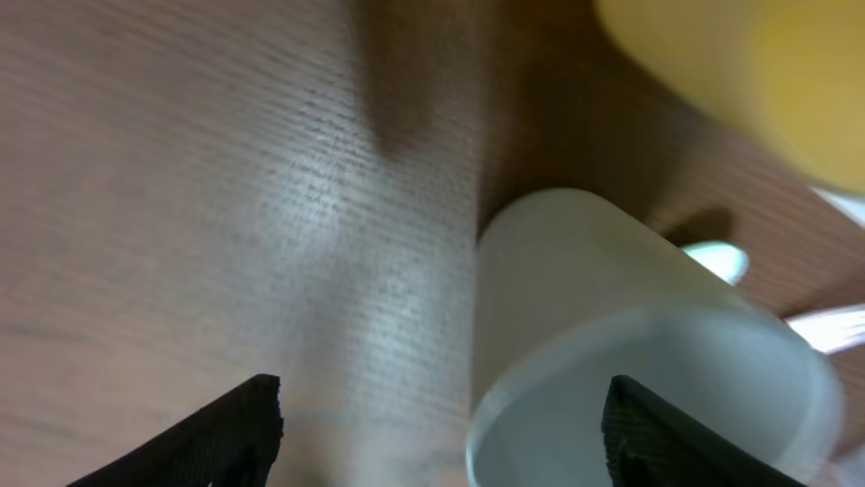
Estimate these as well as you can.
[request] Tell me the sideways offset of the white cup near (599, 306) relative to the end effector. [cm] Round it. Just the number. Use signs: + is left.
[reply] -3
